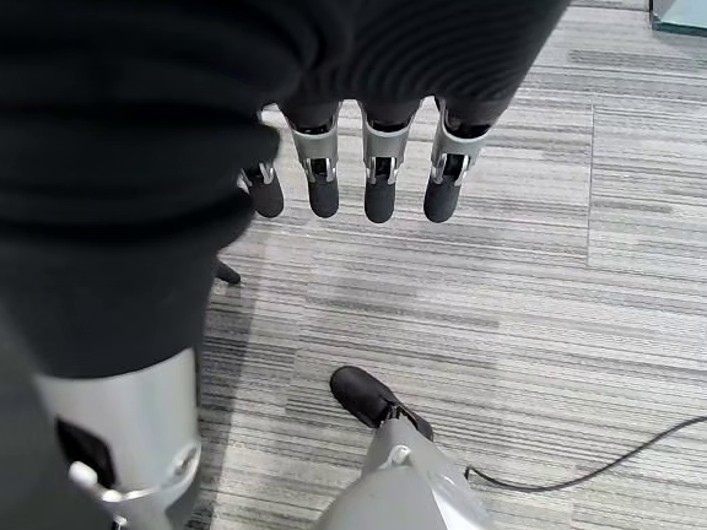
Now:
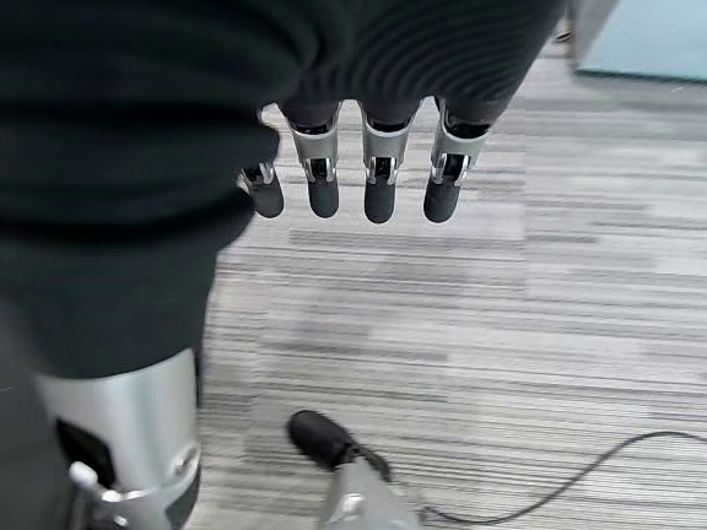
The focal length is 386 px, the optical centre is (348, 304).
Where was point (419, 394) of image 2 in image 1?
[465, 359]
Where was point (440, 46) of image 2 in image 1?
on the gripper
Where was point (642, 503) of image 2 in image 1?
[694, 485]
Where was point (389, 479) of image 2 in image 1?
[432, 438]
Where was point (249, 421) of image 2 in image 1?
[293, 372]
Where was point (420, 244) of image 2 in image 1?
[473, 205]
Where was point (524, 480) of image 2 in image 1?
[572, 452]
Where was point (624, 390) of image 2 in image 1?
[685, 369]
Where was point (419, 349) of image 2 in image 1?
[468, 313]
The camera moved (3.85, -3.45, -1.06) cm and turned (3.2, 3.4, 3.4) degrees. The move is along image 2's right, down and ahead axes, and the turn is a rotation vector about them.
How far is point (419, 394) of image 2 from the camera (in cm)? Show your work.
In image 1: (465, 359)
Lens distortion: small
Corrected for the turn = (465, 359) rotated by (-3.2, -3.4, -3.4) degrees = (445, 374)
Parallax in x = 445 - 419 = 26 px
Pixels from centre = 445 - 348 = 97 px
Depth = (focal length * move right - pixels from centre * move ahead) / parallax = (386 * 3.85 - 97 * (-1.06)) / 26 = (1486.1 - (-102.82)) / 26 = 1588.92 / 26 = 61.1 cm
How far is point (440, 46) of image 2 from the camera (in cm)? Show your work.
In image 1: it moves with the camera, so can't triangulate
Depth ≈ 7.7 cm
